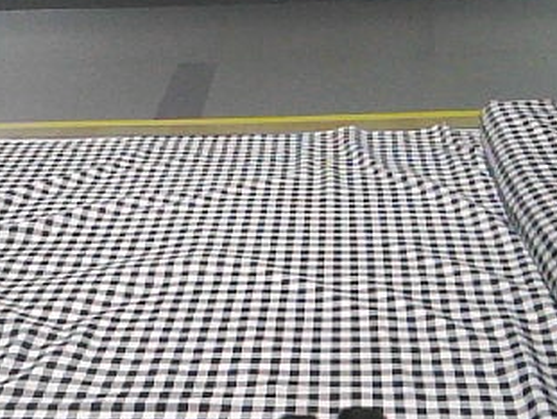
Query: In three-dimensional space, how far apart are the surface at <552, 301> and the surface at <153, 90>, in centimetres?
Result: 274
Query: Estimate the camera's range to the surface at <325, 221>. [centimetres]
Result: 122
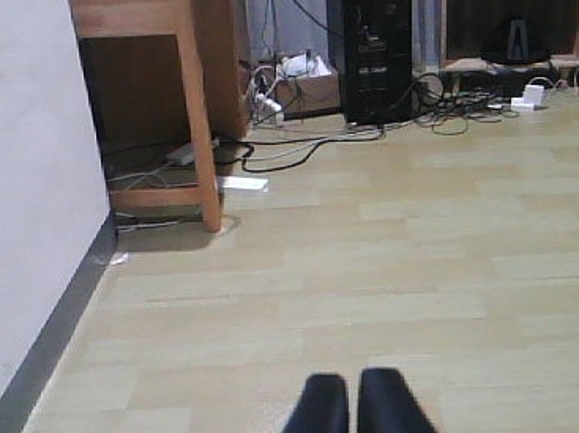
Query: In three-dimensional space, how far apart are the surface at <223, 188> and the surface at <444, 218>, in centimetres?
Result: 72
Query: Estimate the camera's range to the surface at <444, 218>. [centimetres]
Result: 220
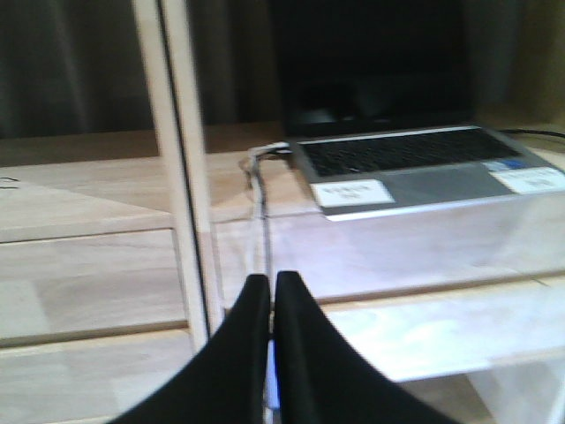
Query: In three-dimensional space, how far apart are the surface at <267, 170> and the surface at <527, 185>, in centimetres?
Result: 31
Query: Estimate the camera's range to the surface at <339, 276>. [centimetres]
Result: 57
